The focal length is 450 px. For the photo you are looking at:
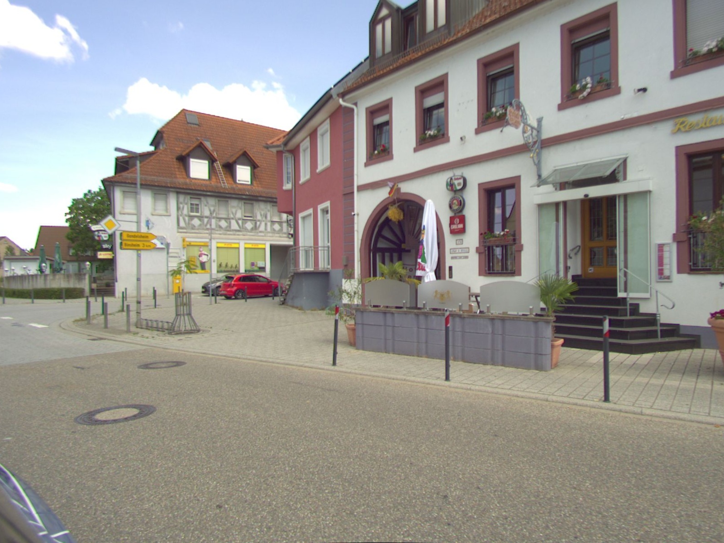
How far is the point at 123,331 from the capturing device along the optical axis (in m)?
13.3

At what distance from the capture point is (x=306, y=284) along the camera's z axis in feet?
57.4

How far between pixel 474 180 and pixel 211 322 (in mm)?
8927

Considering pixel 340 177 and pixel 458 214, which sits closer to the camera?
pixel 458 214

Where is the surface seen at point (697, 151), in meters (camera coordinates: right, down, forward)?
(6.61, -2.29, 8.61)

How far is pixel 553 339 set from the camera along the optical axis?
22.6 feet

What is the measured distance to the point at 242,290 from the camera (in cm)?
2598

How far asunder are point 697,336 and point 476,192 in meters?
6.03

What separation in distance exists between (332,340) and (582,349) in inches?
201

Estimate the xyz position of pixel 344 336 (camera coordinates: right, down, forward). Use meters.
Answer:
(-0.39, 1.47, 10.48)

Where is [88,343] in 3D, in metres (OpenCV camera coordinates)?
(-6.47, 1.65, 10.99)

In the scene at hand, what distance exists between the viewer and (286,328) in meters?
12.2

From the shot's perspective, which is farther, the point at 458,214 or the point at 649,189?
the point at 458,214

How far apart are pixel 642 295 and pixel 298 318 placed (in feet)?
32.5

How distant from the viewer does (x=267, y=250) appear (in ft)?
119

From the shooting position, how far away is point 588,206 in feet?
35.5

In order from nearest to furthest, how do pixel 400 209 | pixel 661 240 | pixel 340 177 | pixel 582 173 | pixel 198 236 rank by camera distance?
1. pixel 661 240
2. pixel 582 173
3. pixel 400 209
4. pixel 340 177
5. pixel 198 236

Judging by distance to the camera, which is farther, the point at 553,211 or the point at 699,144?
the point at 553,211

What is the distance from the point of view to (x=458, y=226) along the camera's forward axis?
12559 millimetres

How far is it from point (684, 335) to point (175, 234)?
101 feet

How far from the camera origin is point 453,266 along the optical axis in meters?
12.7

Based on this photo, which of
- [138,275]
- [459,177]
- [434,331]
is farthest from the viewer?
[138,275]

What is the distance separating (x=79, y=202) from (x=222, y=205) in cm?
4849
